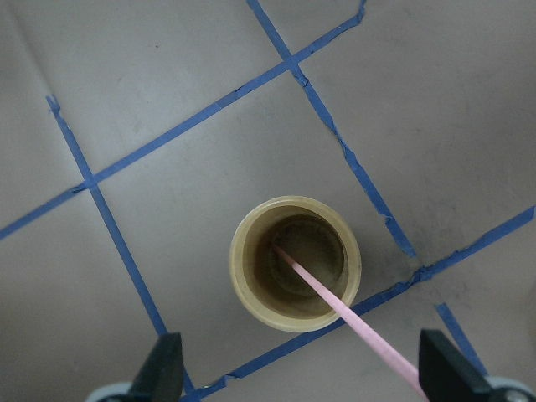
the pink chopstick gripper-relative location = right by 44mm, down by 15mm and forward by 19mm
